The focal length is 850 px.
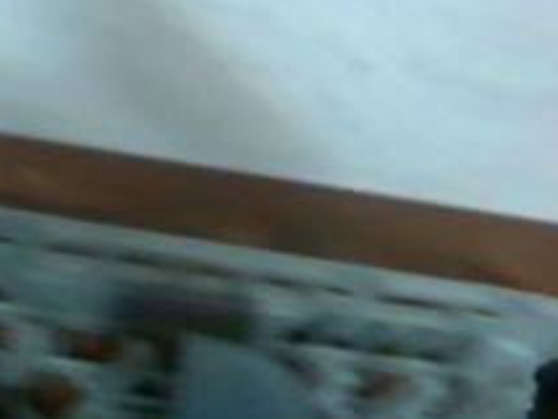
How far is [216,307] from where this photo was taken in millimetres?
492

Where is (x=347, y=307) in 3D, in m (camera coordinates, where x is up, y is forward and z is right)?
(-0.054, 0.509, 0.035)

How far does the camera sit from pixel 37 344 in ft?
1.53

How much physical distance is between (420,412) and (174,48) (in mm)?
263

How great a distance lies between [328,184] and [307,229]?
0.04m

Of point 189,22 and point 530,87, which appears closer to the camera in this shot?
point 189,22

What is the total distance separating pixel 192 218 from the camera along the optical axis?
1.889 feet

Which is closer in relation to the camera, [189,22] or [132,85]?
[189,22]

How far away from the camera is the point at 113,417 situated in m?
0.47

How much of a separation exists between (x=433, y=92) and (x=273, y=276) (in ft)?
0.56

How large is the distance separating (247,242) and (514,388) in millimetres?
181

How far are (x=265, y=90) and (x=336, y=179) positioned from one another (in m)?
0.12

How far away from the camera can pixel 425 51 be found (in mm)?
528

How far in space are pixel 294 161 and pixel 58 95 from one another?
17.7 cm

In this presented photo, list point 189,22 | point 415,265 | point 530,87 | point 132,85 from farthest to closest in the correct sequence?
point 415,265 > point 530,87 > point 132,85 > point 189,22

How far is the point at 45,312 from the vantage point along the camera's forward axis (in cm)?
47.3

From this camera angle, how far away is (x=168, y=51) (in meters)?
0.50

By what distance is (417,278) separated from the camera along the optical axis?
19.83 inches

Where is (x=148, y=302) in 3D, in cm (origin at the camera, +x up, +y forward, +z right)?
(-5.2, 47.8, -7.4)

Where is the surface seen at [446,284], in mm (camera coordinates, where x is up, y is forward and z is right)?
(-40, 512, 90)

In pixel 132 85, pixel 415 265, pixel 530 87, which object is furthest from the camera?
pixel 415 265

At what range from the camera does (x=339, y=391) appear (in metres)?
0.53

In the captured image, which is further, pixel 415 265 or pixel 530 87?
pixel 415 265
